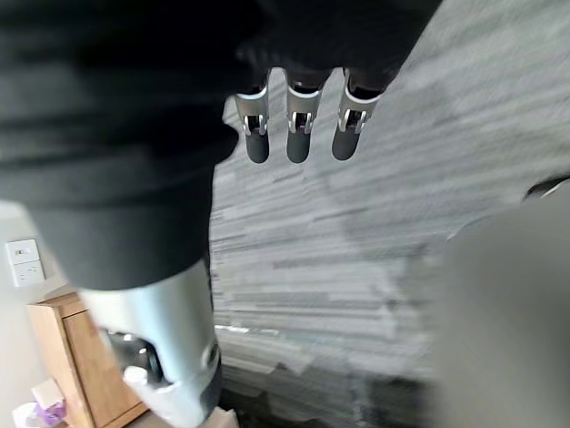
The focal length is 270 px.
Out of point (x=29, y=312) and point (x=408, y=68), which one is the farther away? point (x=29, y=312)
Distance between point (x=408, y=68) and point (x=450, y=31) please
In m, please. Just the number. 0.083
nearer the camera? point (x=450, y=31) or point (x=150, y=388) point (x=150, y=388)
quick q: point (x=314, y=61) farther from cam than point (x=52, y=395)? No
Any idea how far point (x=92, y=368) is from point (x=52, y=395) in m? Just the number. 0.299
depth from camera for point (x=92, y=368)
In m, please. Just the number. 0.872
